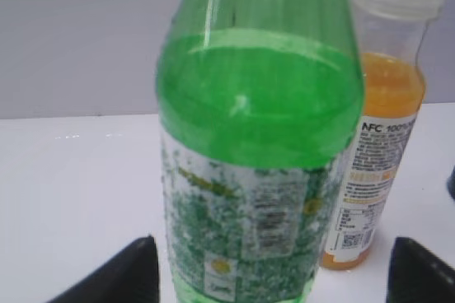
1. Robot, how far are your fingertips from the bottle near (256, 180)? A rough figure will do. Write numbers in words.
Three centimetres.
